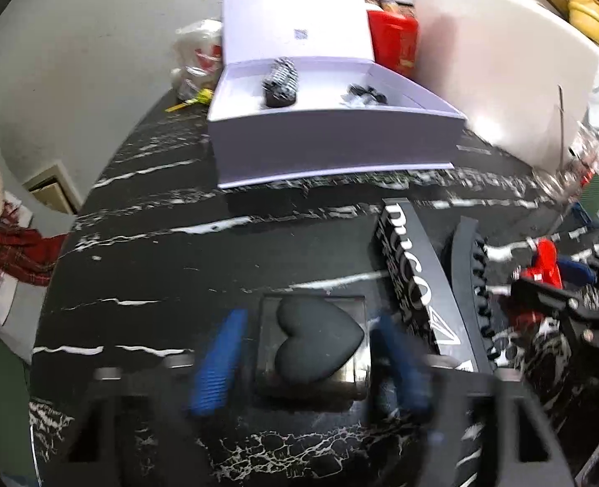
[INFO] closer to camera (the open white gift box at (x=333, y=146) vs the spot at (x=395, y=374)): the spot at (x=395, y=374)
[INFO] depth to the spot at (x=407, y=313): 4.7 inches
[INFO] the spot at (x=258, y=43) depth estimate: 11.1 inches
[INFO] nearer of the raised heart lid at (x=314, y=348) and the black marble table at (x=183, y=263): the raised heart lid
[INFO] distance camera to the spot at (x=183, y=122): 11.7 inches
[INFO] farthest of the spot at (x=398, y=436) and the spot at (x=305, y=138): the spot at (x=305, y=138)
